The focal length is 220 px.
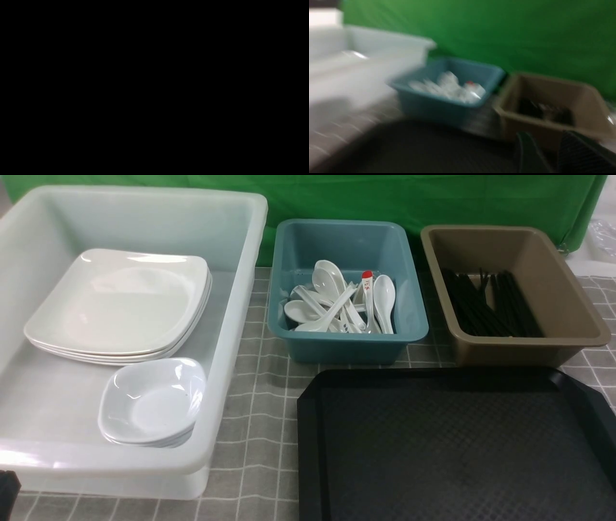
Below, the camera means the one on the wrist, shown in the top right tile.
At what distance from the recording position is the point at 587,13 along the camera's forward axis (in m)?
0.553

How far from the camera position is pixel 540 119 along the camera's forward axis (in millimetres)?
573

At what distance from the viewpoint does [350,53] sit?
844 mm

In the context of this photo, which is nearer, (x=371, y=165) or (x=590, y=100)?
(x=371, y=165)

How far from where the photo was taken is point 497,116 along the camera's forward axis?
57.7cm

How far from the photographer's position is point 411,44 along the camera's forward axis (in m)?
0.739

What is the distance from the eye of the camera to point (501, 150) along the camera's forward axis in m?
0.439

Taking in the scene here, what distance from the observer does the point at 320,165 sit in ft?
1.107

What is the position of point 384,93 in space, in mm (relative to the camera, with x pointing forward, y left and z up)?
(575, 218, -8)

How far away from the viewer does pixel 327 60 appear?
75.1 cm

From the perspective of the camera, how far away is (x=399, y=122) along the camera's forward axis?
1.643 ft

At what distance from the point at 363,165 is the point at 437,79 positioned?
37.0cm

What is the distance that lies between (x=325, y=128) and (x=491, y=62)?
1.560ft

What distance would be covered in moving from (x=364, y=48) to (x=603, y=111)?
81.1cm

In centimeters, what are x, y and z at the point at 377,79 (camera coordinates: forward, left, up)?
(52.3, 21.6, 2.5)

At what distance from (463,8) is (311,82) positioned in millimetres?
464

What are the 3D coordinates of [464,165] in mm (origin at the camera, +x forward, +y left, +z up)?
(387, 6, -134)

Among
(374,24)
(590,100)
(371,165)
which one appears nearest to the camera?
(371,165)

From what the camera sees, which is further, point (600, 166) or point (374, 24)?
point (374, 24)

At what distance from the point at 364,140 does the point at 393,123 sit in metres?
0.108

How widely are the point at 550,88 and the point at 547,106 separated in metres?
0.055

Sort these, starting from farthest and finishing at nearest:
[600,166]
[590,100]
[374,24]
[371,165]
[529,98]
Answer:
[374,24], [529,98], [590,100], [371,165], [600,166]

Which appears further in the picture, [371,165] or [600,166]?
[371,165]
